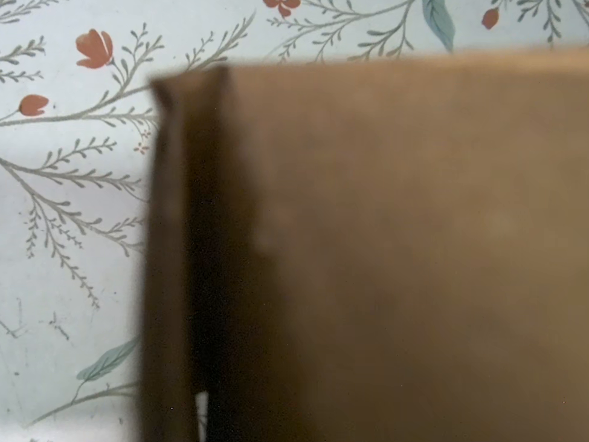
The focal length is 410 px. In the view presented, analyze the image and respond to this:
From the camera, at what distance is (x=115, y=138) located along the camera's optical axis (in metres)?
0.152

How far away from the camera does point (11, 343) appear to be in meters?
0.126

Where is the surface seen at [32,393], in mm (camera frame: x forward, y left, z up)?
(124, 92, -57)

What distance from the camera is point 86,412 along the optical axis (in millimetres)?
129

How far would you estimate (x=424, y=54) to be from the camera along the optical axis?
0.199 meters

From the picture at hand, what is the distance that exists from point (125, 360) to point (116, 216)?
0.051 metres

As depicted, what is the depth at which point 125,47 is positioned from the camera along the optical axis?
0.526 ft

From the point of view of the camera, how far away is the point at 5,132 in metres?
0.140

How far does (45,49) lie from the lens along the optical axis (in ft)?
0.494

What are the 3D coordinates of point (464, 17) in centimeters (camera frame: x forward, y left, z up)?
(20.6, -6.9, 8.1)

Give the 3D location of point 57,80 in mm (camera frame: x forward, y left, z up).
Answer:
(150, 94, 52)

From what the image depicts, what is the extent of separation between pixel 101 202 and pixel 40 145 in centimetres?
3.2

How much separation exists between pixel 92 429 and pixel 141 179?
3.49 inches

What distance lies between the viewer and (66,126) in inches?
5.79

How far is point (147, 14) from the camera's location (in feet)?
0.544
